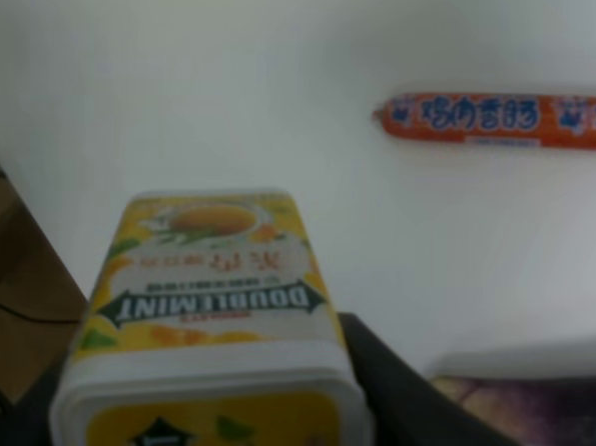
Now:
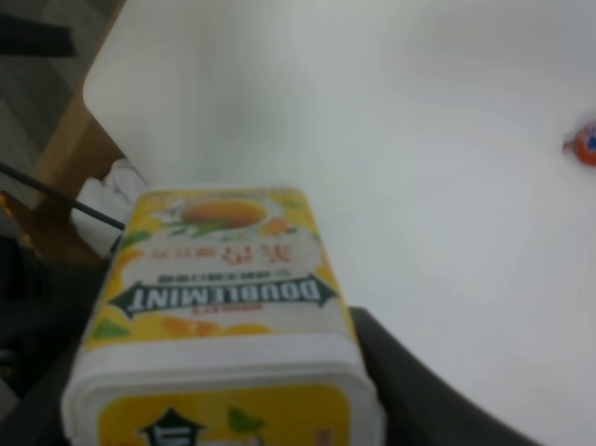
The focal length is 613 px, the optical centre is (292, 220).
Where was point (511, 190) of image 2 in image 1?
[328, 126]
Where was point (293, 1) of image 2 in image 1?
out of view
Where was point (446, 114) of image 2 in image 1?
[280, 41]
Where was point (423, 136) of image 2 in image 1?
[256, 60]
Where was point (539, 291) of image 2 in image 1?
[337, 224]
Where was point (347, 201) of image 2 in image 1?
[172, 115]
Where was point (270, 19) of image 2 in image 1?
out of view
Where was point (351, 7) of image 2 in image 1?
out of view
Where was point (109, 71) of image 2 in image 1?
out of view
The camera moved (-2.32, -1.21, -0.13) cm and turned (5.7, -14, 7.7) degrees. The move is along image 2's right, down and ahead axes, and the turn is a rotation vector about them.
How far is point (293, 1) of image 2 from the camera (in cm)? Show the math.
Same point in image 1: out of view, so can't triangulate
Depth by eye ≈ 51.8 cm
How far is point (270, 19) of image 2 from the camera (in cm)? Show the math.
Same point in image 1: out of view, so can't triangulate
Depth by eye ≈ 53.3 cm
